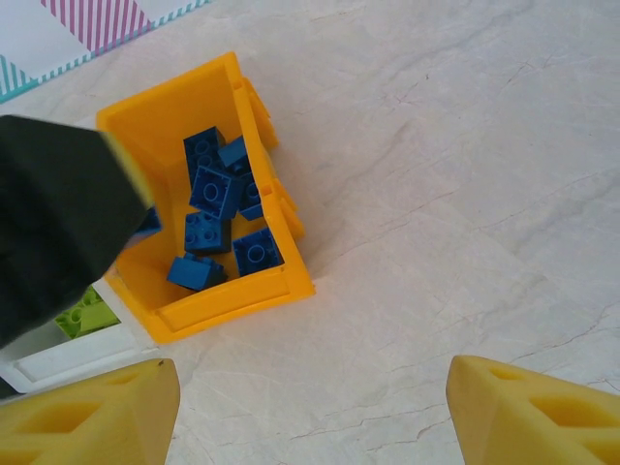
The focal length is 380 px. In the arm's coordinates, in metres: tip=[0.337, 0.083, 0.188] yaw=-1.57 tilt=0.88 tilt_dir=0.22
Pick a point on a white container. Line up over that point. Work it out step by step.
White container: pixel (44, 358)
Spot straight below the gripper: (380, 383)
Offset right in the image ≈ -0.235 m
Offset up in the image ≈ 0.019 m
Image right, in the arm's axes = (cos(yaw), sin(yaw)) = (cos(-1.57), sin(-1.57)) = (0.001, -1.000)
Image up, in the arm's axes = (-sin(yaw), cos(yaw)) = (1.000, 0.001)
Move = offset right · image right + offset up · image up = -0.235 · (0.001, -1.000) + 0.019 · (1.000, 0.001) = (0.019, 0.235) m
Target = tip + move = (0.337, 0.083) + (0.019, 0.235) = (0.356, 0.318) m
Distance to move = √(0.019² + 0.235²) = 0.236 m
Lined up already (within 0.02 m)? 0.236 ≥ 0.02, so no
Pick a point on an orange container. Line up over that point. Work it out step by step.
Orange container: pixel (211, 96)
Spot straight below the gripper: (380, 383)
Offset right in the image ≈ -0.107 m
Offset up in the image ≈ 0.209 m
Image right, in the arm's axes = (cos(yaw), sin(yaw)) = (cos(-1.57), sin(-1.57)) = (0.001, -1.000)
Image up, in the arm's axes = (-sin(yaw), cos(yaw)) = (1.000, 0.001)
Move = offset right · image right + offset up · image up = -0.107 · (0.001, -1.000) + 0.209 · (1.000, 0.001) = (0.209, 0.107) m
Target = tip + move = (0.337, 0.083) + (0.209, 0.107) = (0.546, 0.190) m
Distance to move = √(0.209² + 0.107²) = 0.235 m
Lined up already (within 0.02 m)? 0.235 ≥ 0.02, so no
